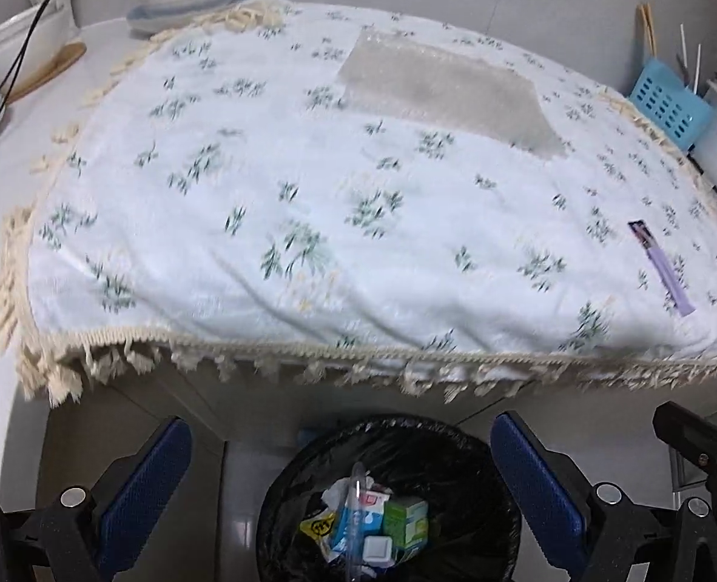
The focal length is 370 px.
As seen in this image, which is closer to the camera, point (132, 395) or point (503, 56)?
point (132, 395)

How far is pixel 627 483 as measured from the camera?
0.956 meters

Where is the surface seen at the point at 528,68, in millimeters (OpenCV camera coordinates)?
(267, -351, 464)

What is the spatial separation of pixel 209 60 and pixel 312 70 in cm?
11.5

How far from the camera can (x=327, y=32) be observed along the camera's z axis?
399 mm

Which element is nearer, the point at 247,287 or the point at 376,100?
the point at 247,287

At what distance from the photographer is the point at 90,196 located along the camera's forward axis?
0.654 ft

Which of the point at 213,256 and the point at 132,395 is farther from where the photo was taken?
the point at 132,395

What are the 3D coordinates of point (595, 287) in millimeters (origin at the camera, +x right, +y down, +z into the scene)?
(166, -6, 225)

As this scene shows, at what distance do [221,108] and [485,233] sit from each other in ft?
0.754

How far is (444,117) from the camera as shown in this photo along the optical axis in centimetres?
30.8

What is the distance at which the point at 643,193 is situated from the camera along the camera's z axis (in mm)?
334

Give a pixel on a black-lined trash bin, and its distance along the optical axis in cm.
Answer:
(489, 581), 30.7 cm

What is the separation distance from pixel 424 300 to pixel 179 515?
548 millimetres

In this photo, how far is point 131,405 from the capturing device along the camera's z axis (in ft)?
1.095

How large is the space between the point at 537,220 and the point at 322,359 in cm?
18.4

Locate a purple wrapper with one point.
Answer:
(662, 268)

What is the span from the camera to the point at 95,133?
234mm

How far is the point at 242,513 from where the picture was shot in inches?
30.03
